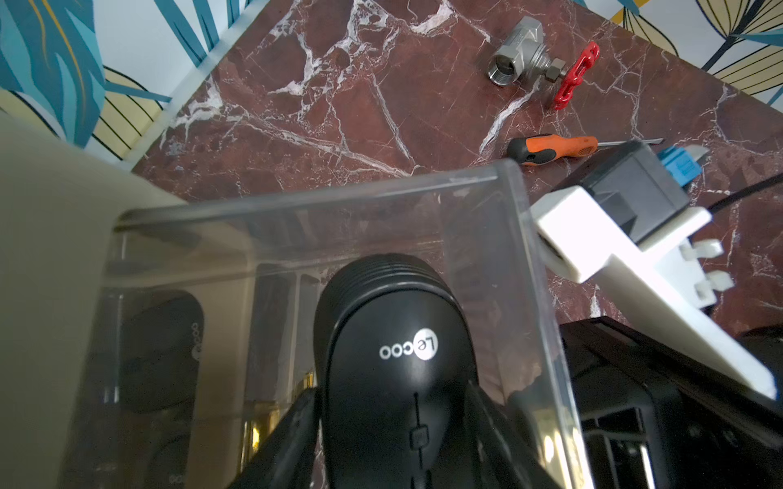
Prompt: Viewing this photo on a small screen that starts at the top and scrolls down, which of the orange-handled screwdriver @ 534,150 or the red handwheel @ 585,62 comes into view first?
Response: The red handwheel.

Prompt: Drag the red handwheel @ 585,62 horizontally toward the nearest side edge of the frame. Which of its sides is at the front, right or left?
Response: Right.

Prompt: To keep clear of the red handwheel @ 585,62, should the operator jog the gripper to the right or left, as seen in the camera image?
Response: Left.

